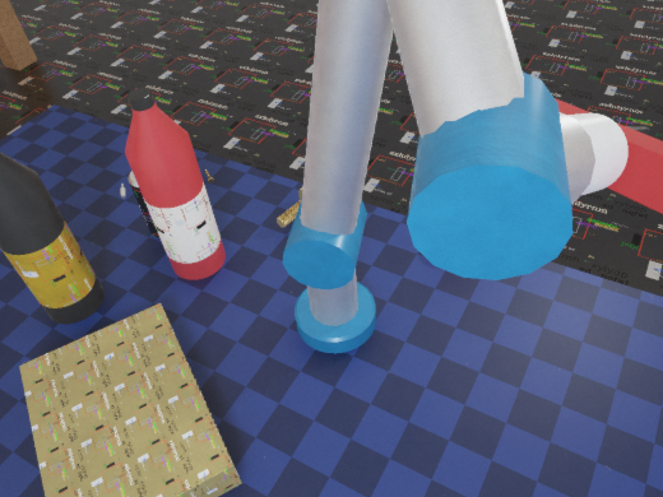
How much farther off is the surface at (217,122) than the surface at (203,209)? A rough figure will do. about 1843 millimetres
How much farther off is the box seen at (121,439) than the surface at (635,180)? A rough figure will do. about 270 millimetres
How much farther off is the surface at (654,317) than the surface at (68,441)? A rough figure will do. about 117 millimetres
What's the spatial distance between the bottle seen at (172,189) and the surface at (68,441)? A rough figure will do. about 341 millimetres
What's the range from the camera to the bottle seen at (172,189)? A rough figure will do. about 791 millimetres
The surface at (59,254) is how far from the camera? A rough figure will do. about 799 millimetres
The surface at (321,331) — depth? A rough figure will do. about 793 millimetres
